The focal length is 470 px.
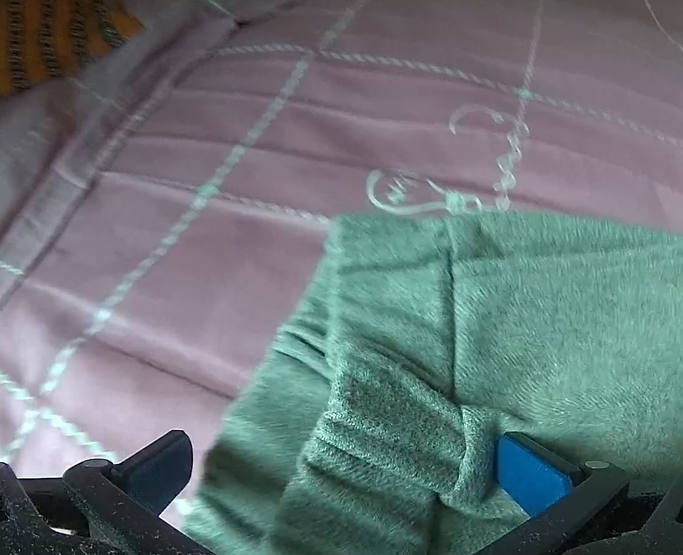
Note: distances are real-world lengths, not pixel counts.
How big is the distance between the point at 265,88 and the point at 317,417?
248 millimetres

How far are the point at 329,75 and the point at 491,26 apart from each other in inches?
6.30

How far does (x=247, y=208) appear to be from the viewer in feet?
0.79

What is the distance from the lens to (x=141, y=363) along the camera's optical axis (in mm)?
188

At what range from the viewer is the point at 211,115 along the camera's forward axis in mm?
302

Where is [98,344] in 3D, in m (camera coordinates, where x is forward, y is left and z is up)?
(0.197, 0.113, -0.029)

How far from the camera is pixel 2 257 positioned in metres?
0.24

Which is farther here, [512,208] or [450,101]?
[450,101]

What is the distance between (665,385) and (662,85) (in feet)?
0.91

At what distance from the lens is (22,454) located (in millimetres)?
162

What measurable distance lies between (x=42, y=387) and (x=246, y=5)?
1.242 ft

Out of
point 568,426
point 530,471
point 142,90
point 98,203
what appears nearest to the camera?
point 530,471

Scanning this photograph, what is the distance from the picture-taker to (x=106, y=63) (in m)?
0.33

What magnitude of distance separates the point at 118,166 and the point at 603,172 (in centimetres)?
30.0

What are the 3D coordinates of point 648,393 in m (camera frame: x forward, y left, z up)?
(0.142, -0.113, -0.039)

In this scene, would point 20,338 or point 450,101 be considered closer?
point 20,338

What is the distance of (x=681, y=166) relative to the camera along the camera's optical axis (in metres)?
0.23

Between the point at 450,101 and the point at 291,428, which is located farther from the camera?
the point at 450,101

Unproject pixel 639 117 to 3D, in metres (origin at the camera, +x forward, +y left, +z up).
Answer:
(0.257, -0.197, 0.114)

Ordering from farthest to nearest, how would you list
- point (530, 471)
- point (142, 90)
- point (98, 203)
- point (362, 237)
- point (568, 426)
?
point (142, 90), point (98, 203), point (362, 237), point (568, 426), point (530, 471)

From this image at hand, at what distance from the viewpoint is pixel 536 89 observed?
0.28 m

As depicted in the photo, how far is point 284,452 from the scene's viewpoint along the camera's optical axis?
0.459 ft

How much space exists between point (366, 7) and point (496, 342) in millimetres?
354
